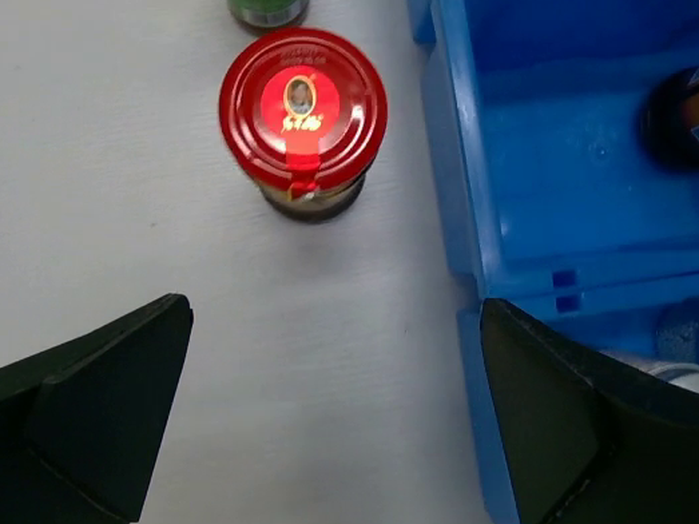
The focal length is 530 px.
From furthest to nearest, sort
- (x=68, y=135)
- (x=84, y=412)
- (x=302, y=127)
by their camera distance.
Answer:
1. (x=68, y=135)
2. (x=302, y=127)
3. (x=84, y=412)

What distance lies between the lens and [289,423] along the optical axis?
1.084 feet

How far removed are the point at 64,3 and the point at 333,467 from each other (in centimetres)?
34.2

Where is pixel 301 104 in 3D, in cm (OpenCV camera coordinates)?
(-1.8, -6.0, 19.9)

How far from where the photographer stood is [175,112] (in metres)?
0.332

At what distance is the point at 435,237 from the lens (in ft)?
1.108

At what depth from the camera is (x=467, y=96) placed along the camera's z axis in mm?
228

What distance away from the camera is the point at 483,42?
0.291m

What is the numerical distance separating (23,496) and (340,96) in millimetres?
163

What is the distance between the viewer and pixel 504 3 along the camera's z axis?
249 mm

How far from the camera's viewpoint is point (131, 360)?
0.114 m

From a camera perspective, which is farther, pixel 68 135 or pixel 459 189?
pixel 68 135

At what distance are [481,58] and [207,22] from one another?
0.578 feet

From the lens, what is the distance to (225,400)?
0.329 m

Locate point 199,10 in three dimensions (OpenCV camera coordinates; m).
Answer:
(-0.097, -0.163, 0.334)

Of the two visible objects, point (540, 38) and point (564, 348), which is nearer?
point (564, 348)

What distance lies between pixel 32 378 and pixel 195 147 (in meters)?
0.265

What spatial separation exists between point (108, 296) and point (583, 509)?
1.012ft

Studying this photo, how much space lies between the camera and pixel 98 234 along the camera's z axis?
32.8 cm

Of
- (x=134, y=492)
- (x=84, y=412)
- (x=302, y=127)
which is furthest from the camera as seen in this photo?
(x=302, y=127)

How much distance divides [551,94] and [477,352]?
0.590ft

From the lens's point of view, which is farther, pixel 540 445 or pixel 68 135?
pixel 68 135

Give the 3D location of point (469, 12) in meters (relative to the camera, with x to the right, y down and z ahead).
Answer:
(0.059, -0.123, 0.254)
